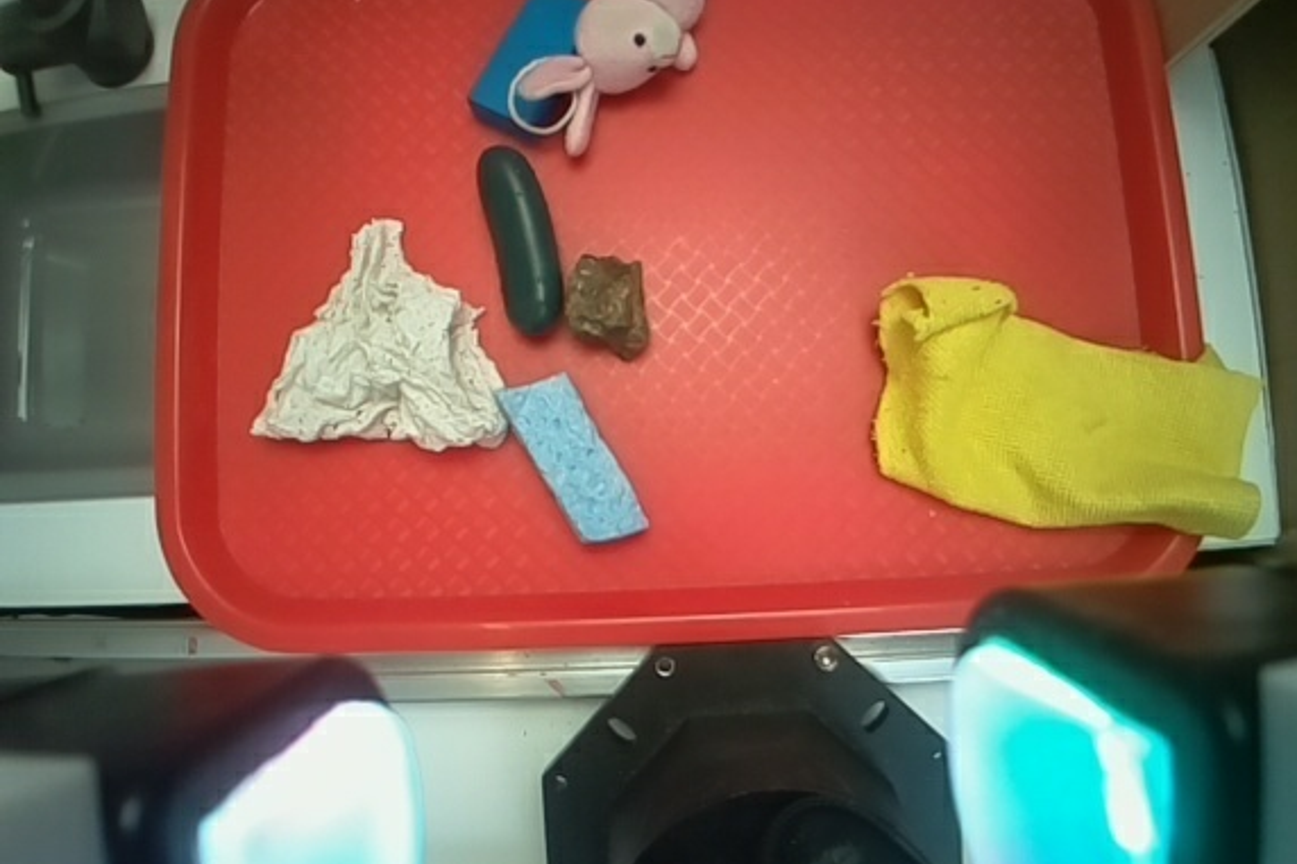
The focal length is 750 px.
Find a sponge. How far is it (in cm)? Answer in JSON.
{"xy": [572, 459], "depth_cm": 27.7}
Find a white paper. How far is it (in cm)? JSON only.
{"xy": [388, 352], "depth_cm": 27.5}
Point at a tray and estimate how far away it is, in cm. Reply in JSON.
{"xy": [908, 563], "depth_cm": 28.7}
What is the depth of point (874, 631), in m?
0.271
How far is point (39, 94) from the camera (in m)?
0.302
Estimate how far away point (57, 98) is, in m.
0.302
